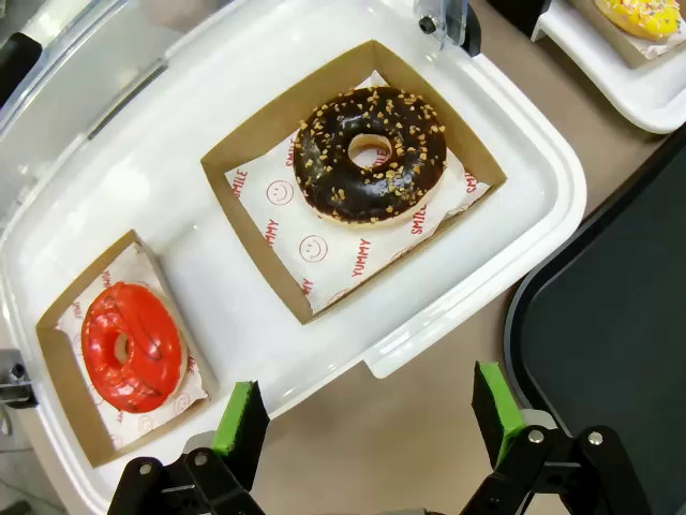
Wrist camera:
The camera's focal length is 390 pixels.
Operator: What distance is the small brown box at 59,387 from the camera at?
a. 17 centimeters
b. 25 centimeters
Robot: b.
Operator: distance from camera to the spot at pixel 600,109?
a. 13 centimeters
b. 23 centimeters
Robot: b.
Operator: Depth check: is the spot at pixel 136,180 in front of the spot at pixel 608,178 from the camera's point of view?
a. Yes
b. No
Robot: b.
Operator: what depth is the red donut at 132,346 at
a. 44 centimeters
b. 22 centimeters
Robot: b.
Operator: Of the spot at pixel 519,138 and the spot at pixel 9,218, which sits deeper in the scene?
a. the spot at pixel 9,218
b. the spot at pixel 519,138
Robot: a.
